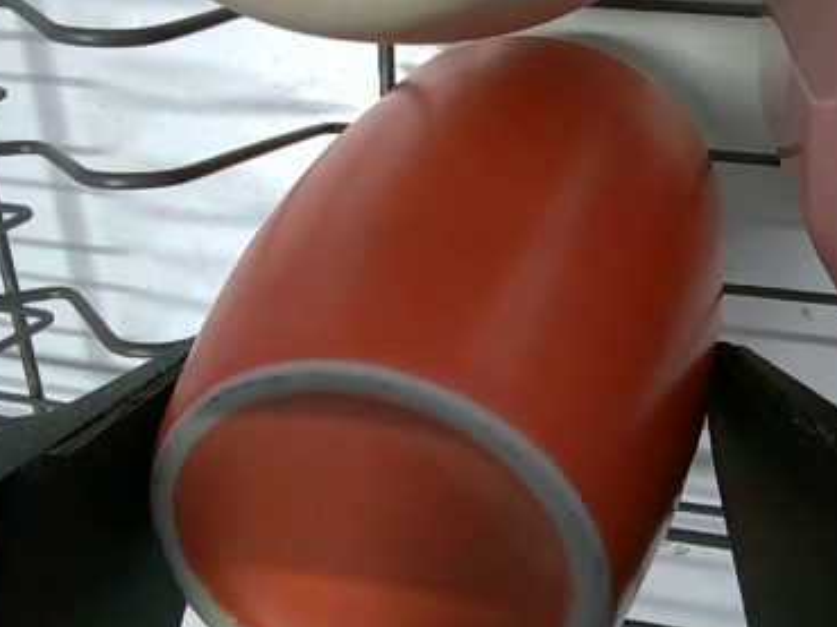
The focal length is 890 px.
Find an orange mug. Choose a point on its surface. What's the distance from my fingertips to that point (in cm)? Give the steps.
Where the fingertips would meet: at (470, 360), depth ~ 14.9 cm
Orange mug: at (426, 451), depth ~ 9.0 cm
Forward = object depth - fingertip depth = 9.0 - 14.9 = -5.9 cm
Right of the fingertips ~ -0.2 cm
Down from the fingertips ~ 0.2 cm
Distance = sqrt(forward**2 + right**2 + down**2) = sqrt((-5.9)**2 + (-0.2)**2 + 0.2**2) = 5.9 cm
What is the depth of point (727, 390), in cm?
13.7
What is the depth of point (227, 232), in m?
0.246
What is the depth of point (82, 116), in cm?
24.0
